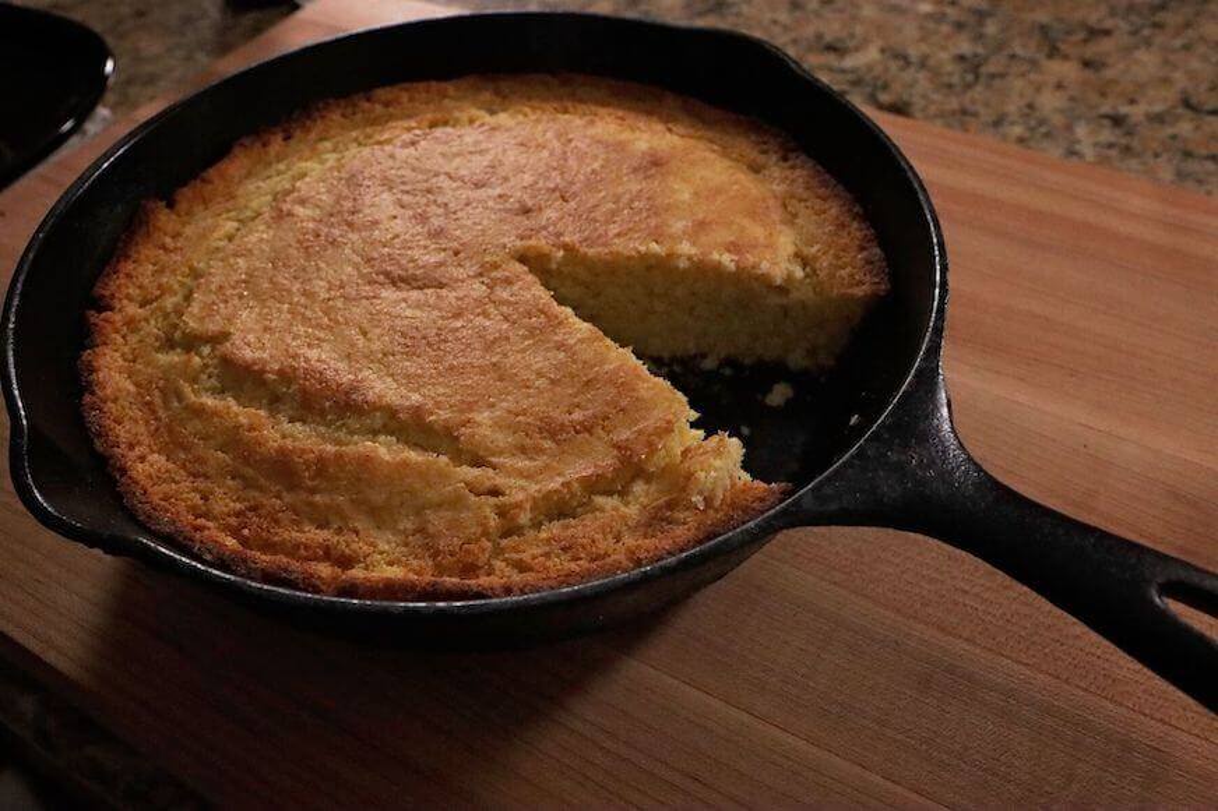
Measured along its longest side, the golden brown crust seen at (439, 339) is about 0.225 meters.
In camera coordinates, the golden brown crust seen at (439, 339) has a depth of 0.383 meters.
